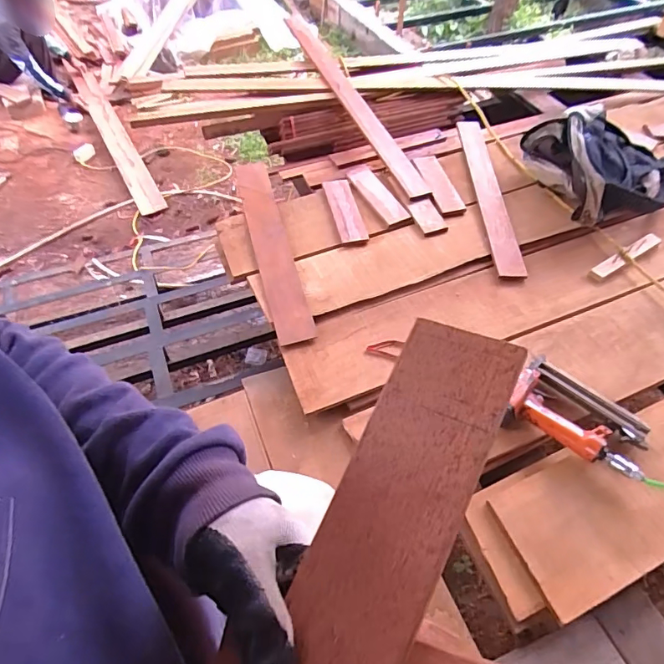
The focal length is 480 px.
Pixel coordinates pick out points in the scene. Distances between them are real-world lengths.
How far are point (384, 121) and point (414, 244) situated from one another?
0.551 m

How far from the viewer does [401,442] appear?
0.259 metres

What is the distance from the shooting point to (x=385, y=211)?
117.3 cm

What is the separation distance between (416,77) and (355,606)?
1.740 metres

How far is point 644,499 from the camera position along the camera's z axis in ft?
2.468

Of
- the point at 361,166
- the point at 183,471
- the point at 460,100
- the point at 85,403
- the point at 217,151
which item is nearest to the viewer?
the point at 183,471

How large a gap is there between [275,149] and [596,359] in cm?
101.9

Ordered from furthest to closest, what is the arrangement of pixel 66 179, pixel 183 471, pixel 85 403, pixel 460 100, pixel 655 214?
pixel 66 179 → pixel 460 100 → pixel 655 214 → pixel 85 403 → pixel 183 471

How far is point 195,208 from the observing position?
2.274 m

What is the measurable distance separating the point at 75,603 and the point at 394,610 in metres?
0.152

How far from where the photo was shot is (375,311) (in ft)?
3.300

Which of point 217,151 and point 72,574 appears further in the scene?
point 217,151

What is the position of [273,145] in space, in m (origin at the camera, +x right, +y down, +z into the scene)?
(-0.170, -0.540, 1.385)

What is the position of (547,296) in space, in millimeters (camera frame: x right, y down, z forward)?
(461, -76, 1025)

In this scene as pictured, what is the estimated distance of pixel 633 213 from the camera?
115.3cm

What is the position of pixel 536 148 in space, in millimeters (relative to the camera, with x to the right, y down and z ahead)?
(530, -476, 1242)

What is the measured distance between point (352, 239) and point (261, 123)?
55.3 centimetres

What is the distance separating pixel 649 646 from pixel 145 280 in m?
1.783

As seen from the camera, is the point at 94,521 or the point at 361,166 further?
the point at 361,166

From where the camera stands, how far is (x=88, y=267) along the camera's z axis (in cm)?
196.0

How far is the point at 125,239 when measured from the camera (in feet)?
6.924

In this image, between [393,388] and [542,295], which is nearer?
[393,388]

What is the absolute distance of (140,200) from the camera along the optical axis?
232.6 cm
